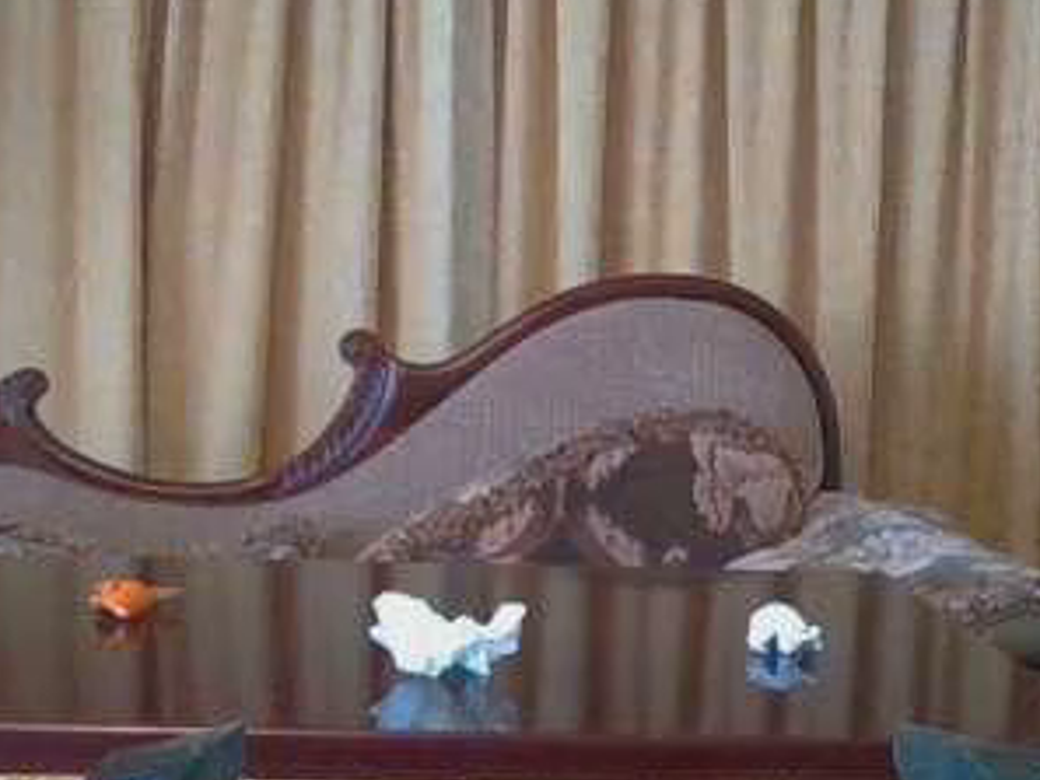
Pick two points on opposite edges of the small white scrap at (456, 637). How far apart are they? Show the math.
True span ≈ 8.6 cm
Edges: (369, 630), (515, 643)
Span in the image = sqrt((515 - 369)^2 + (643 - 630)^2) = 147 px
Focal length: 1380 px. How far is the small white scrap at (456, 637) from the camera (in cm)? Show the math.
Distance = focal length * true span / span in the image = 1380 * 8.6 / 147 = 80.7 cm
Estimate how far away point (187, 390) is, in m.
2.856
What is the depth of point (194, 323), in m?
2.843
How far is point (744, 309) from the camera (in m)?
2.313
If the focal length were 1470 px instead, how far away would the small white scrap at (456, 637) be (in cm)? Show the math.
Distance = focal length * true span / span in the image = 1470 * 8.6 / 147 = 86.0 cm
